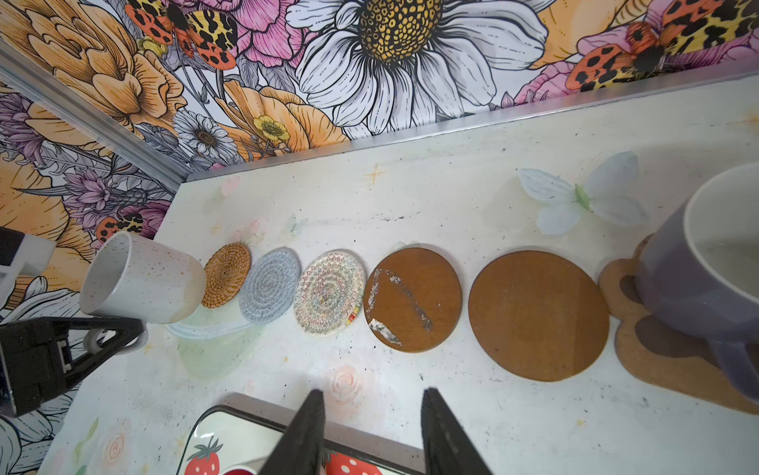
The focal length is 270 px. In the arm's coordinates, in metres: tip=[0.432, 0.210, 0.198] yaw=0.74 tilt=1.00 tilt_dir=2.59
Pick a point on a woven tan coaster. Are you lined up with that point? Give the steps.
Woven tan coaster: at (226, 274)
Spot straight below the gripper: (451, 399)
Gap right in the picture: about -0.335 m
Gap up in the picture: about 0.173 m
Picture right, in the arm's axes = (cos(yaw), sin(yaw)) = (cos(0.74), sin(0.74)) = (0.738, 0.674)
Picture up, in the arm's axes = (-sin(yaw), cos(yaw)) = (-0.674, 0.738)
Move = gap right * picture right + gap up * picture up = -0.335 * (0.738, 0.674) + 0.173 * (-0.674, 0.738) = (-0.364, -0.098) m
Goal = tip + move = (0.432, 0.210) + (-0.364, -0.098) = (0.068, 0.112) m
Length of the move = sqrt((-0.364)^2 + (-0.098)^2) = 0.377 m
Lined up (within 0.02 m)? 0.377 >= 0.02, so no
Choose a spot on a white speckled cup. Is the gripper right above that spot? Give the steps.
White speckled cup: at (139, 279)
Spot straight below the gripper: (451, 399)
Gap right in the picture: about -0.287 m
Gap up in the picture: about 0.109 m
Picture right, in the arm's axes = (cos(yaw), sin(yaw)) = (cos(0.74), sin(0.74)) = (0.738, 0.674)
Picture up, in the arm's axes = (-sin(yaw), cos(yaw)) = (-0.674, 0.738)
Move = gap right * picture right + gap up * picture up = -0.287 * (0.738, 0.674) + 0.109 * (-0.674, 0.738) = (-0.285, -0.113) m
Goal = tip + move = (0.432, 0.210) + (-0.285, -0.113) = (0.147, 0.097) m
Length of the move = sqrt((-0.285)^2 + (-0.113)^2) = 0.307 m
Lined up (within 0.02 m)? 0.307 >= 0.02, so no
